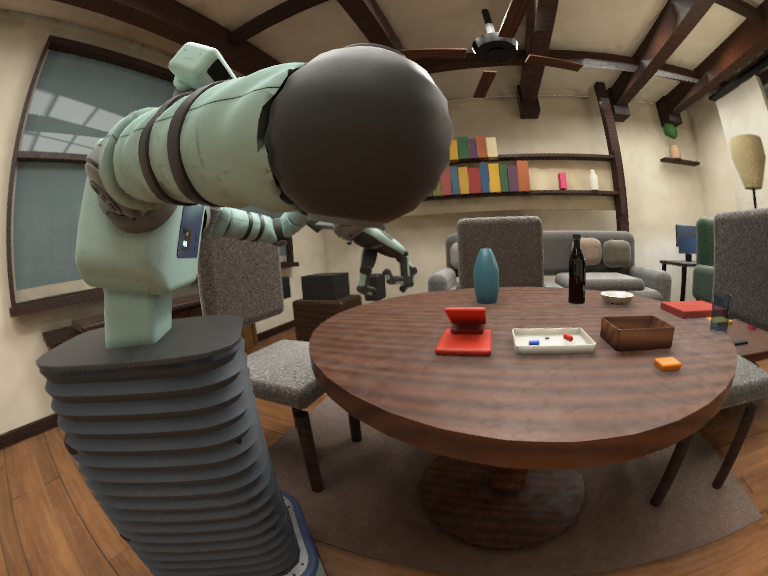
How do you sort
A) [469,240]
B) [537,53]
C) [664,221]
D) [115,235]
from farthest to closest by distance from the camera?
[664,221]
[537,53]
[469,240]
[115,235]

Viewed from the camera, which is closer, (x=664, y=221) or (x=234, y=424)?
(x=234, y=424)

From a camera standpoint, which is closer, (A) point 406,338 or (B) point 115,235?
(B) point 115,235

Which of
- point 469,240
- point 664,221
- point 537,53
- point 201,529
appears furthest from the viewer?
point 664,221

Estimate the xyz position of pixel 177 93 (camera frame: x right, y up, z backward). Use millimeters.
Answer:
(-408, 385, -406)

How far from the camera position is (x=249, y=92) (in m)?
0.108

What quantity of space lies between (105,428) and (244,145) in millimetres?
522

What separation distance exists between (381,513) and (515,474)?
51.7 centimetres

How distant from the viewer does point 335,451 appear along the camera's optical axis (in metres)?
1.319

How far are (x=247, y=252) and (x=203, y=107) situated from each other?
122.3 cm

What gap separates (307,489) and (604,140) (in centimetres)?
505.7

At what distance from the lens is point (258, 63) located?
2253 mm

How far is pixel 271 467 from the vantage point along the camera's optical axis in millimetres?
598

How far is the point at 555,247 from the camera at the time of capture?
273.1cm

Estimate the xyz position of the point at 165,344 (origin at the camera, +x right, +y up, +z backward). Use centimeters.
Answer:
(-36.6, -9.5, -40.4)

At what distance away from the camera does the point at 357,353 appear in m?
0.659

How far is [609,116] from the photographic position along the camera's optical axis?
2.678 metres

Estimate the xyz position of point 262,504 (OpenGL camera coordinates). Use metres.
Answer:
(-0.234, -0.417, -0.441)

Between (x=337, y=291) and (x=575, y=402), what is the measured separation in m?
2.406

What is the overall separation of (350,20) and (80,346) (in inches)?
122.08

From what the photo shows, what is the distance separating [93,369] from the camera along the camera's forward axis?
0.942 ft

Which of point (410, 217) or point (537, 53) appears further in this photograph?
point (410, 217)

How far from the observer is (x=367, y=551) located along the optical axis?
0.724 meters
